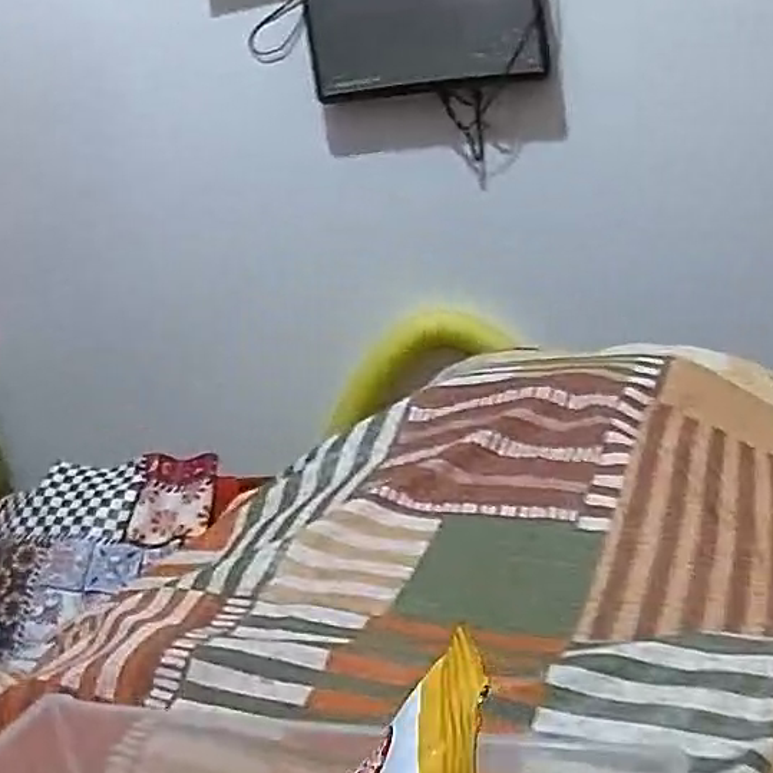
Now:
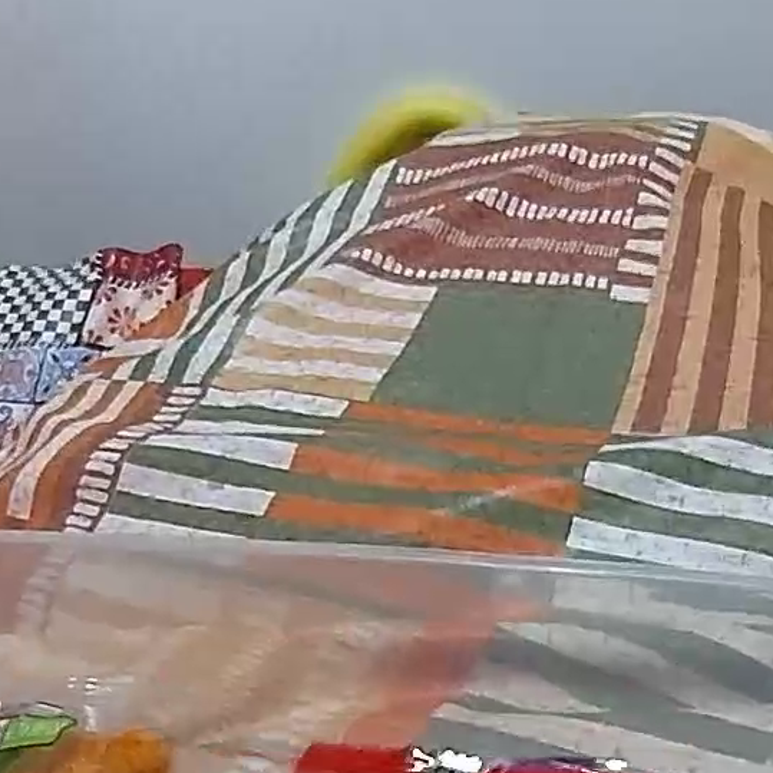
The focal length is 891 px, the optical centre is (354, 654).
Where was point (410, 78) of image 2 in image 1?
[422, 293]
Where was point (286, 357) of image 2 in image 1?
[318, 577]
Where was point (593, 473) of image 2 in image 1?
[553, 674]
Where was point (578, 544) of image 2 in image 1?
[541, 727]
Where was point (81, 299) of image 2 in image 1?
[126, 499]
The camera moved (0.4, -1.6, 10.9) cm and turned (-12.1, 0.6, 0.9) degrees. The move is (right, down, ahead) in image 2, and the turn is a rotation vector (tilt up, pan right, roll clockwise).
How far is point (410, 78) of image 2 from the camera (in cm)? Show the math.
Match in image 1: (422, 293)
Lens distortion: too large to triangulate
Depth ≈ 123.1 cm
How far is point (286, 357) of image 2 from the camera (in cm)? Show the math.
Match in image 1: (318, 577)
Lens distortion: too large to triangulate
Depth ≈ 42.8 cm
